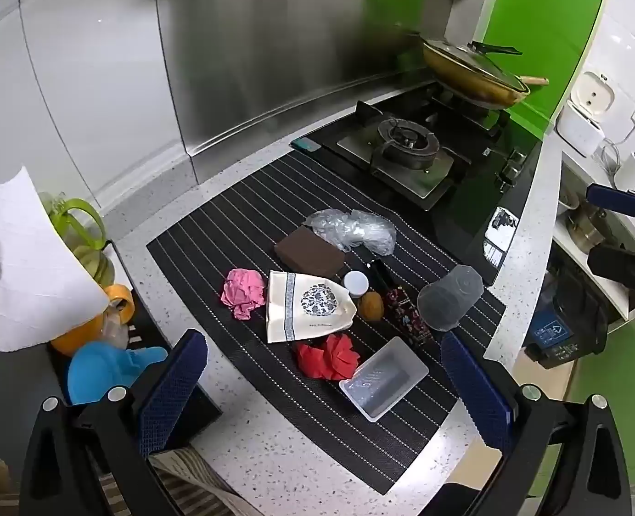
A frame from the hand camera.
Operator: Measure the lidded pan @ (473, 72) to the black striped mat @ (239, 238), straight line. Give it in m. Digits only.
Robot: 0.604
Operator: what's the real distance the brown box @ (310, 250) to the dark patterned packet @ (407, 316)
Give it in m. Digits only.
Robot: 0.136
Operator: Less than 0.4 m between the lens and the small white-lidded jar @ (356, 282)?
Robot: yep
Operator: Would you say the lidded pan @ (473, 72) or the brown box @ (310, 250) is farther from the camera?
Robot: lidded pan
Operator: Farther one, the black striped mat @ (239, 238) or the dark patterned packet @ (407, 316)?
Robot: black striped mat
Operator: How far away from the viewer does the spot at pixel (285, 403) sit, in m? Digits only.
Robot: 0.265
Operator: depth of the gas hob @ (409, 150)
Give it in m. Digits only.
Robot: 0.440
